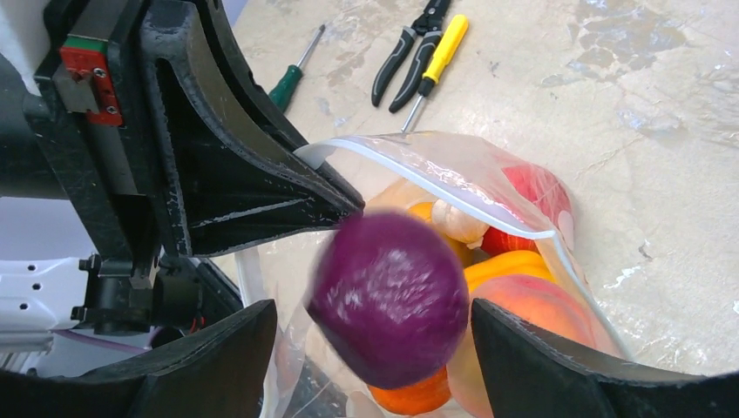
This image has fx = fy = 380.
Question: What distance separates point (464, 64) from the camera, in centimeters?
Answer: 41.3 centimeters

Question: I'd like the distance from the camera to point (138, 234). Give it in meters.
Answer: 0.133 meters

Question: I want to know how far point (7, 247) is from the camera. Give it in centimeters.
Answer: 56.9 centimeters

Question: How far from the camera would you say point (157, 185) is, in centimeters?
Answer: 11.5 centimeters

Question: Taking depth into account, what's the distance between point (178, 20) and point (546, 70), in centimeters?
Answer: 36.5 centimeters

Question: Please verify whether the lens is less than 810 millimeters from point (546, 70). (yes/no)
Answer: yes

